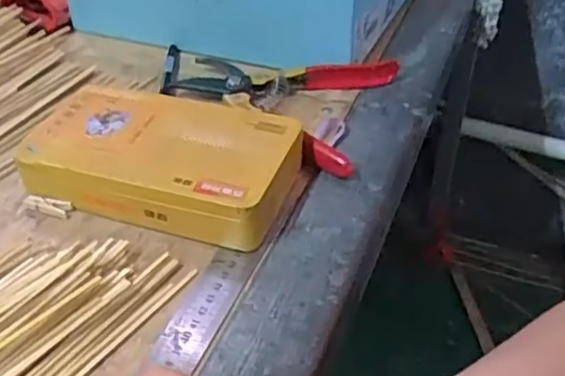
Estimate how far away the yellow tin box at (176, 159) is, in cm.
46.0
